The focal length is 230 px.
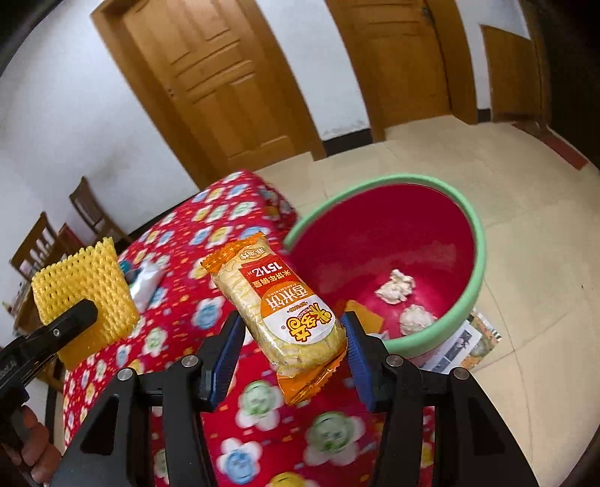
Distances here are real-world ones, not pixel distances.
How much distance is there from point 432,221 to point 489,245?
68.7 cm

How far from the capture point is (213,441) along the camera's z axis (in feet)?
0.42

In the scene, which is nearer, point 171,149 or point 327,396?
point 327,396

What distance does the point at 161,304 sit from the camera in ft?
0.85

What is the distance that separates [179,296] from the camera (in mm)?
253

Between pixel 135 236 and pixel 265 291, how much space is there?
2423 mm

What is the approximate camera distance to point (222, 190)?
404 millimetres

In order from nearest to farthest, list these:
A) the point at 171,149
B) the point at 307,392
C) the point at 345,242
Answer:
the point at 307,392 < the point at 345,242 < the point at 171,149

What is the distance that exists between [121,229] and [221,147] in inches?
51.79

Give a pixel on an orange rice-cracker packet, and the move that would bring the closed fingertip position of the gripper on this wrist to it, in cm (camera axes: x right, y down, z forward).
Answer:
(279, 304), offset (-0.8, -1.4, -2.1)

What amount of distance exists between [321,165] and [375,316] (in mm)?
1277

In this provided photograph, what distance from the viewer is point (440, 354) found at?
1.079 feet

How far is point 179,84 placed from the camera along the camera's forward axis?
3.836ft

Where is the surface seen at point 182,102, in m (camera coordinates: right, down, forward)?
(-0.825, -1.136, 1.282)

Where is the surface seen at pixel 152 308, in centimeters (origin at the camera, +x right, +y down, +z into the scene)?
(-18.9, 7.0, 26.2)

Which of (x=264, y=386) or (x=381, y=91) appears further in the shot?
(x=381, y=91)

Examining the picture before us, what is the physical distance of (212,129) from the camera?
4.855 ft

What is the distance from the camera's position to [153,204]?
1.69 metres
